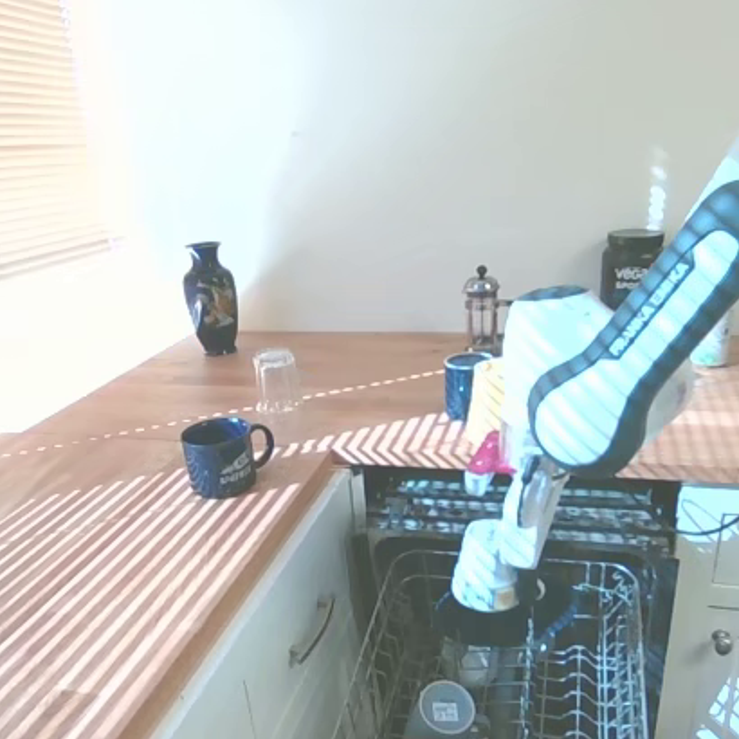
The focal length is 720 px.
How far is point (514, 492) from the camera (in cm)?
69.1
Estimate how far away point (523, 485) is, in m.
0.674
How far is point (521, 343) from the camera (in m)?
0.676
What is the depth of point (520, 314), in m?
0.676
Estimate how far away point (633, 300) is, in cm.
53.0
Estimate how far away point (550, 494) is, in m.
0.753
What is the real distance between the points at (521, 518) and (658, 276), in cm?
26.3
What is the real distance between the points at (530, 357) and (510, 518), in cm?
15.4
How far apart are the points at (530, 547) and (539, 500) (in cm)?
4.6
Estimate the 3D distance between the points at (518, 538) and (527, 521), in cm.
1.9
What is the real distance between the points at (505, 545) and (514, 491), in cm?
5.3
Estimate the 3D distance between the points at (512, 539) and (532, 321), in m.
0.209
